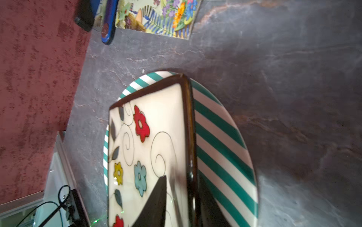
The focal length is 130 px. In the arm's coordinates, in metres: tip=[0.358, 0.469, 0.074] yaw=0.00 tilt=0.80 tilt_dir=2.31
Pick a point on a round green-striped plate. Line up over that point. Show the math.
Round green-striped plate: at (221, 137)
Spot straight below the gripper: (179, 183)
Error right in the image ≈ 0.018 m
Error up in the image ≈ 0.030 m
Image right, in the arm's axes = (cos(yaw), sin(yaw)) = (cos(0.00), sin(0.00)) = (1.000, 0.000)
Image up, in the arm's axes = (-sin(yaw), cos(yaw)) = (0.000, 1.000)
Move = error right * image right + error up * image up = 0.018 * (1.000, 0.000) + 0.030 * (0.000, 1.000) = (0.018, 0.030) m
New position = tip + move = (0.358, 0.469) + (0.018, 0.030) = (0.376, 0.499) m
Distance to move = sqrt(0.018^2 + 0.030^2) = 0.035 m
Lined up already (within 0.02 m)? 0.035 >= 0.02, so no
